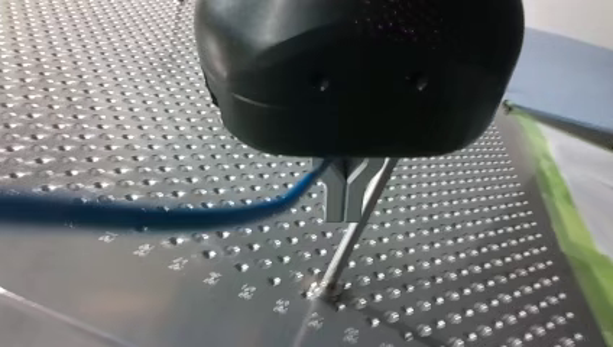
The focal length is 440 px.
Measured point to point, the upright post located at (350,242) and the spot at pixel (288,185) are 0.114 metres apart.
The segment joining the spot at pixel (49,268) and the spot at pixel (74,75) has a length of 0.223 metres.
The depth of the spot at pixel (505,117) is 0.713 metres.
